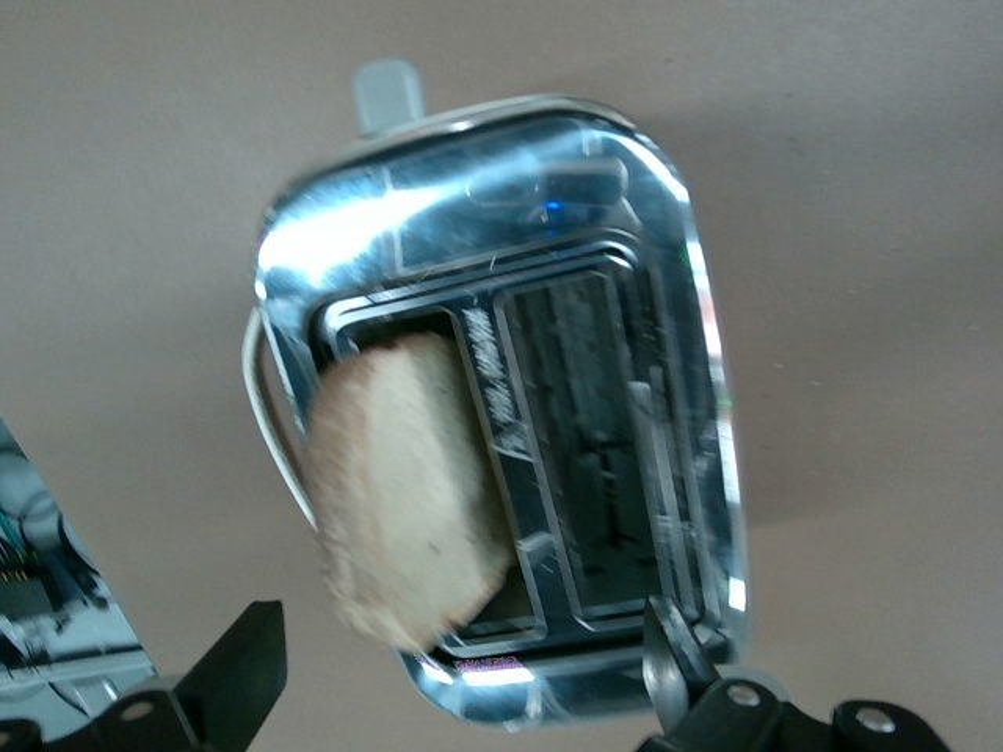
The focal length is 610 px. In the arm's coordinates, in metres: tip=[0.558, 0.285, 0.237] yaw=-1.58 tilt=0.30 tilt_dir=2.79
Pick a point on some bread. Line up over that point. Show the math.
Bread: at (412, 528)
Where the gripper would land: (495, 492)
Error right in the image: about -0.022 m
Error up in the image: about 0.006 m (measured parallel to the ground, though from here the point appears below the landing spot)
Image right, in the arm's axes = (cos(yaw), sin(yaw)) = (cos(-1.58), sin(-1.58)) = (-0.009, -1.000)
Image up, in the arm's axes = (-sin(yaw), cos(yaw)) = (1.000, -0.009)
Move = error right * image right + error up * image up = -0.022 * (-0.009, -1.000) + 0.006 * (1.000, -0.009) = (0.006, 0.022) m
New position = tip + move = (0.558, 0.285) + (0.006, 0.022) = (0.564, 0.307) m
Distance to move = sqrt(0.006^2 + 0.022^2) = 0.023 m
Lined up to begin with (within 0.02 m)? 0.023 >= 0.02, so no
